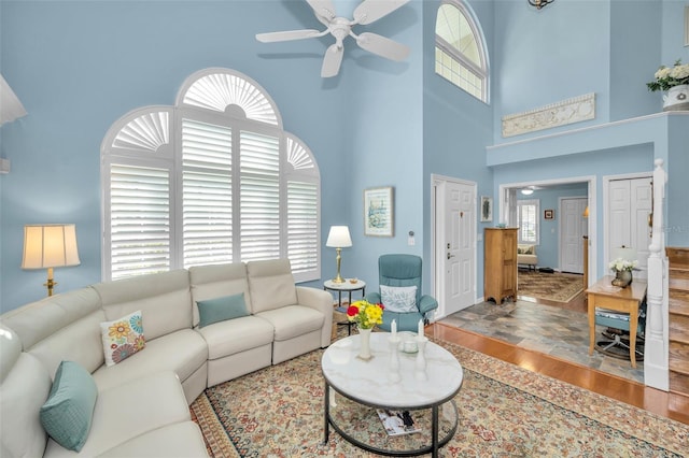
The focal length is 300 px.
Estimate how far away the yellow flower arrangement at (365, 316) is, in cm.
214.3
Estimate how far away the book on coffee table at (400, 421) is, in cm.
203.9
